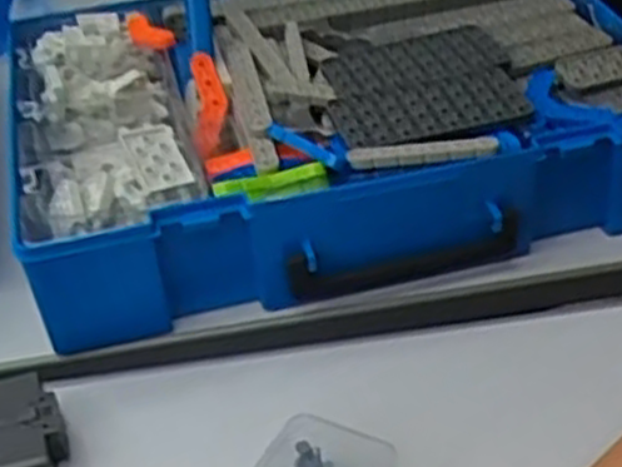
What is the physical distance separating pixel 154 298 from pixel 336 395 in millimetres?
106

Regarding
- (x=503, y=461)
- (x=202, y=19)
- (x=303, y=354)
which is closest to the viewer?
(x=503, y=461)

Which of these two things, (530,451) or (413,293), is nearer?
(530,451)

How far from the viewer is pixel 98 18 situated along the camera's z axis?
0.625m

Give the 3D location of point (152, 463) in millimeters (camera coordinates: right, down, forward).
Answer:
(-69, 101, 434)

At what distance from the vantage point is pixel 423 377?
1.511 ft

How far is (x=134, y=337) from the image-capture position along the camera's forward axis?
1.647ft

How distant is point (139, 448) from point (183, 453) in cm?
1.9

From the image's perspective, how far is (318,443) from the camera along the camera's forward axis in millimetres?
408

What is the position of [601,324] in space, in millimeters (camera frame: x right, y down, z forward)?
(145, 46, 486)

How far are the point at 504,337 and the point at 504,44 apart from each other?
18.6cm

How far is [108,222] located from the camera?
0.478 m

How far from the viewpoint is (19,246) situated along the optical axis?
448 millimetres

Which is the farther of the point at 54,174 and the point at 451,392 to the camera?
the point at 54,174

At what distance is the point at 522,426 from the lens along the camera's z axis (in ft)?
1.428

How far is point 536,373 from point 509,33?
22.3 centimetres

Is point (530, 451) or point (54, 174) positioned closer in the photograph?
point (530, 451)

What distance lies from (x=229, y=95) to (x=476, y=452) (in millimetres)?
251

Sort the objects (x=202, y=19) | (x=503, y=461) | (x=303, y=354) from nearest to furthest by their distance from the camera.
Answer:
(x=503, y=461) → (x=303, y=354) → (x=202, y=19)

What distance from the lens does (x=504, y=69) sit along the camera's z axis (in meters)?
0.550

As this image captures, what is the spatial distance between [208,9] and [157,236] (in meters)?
0.210

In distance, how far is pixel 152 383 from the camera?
18.40 inches

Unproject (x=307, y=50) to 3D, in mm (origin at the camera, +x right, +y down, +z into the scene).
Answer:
(-2, -109, 595)
